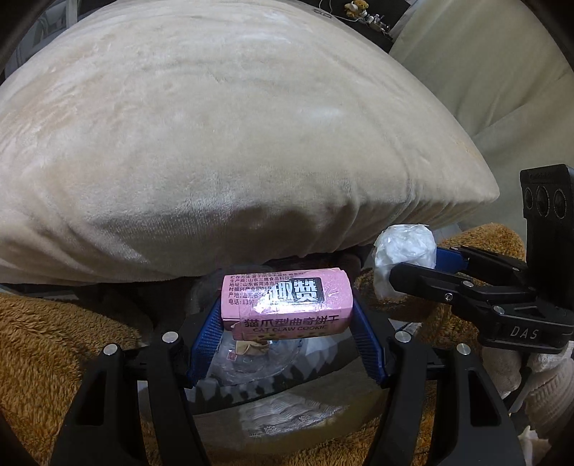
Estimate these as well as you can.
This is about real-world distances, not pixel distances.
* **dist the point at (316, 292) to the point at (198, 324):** 57 mm
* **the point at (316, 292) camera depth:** 104 mm
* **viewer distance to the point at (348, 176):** 195 mm
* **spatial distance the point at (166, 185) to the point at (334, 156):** 144 mm
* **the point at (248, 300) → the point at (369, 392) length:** 352 mm
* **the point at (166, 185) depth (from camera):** 133 mm
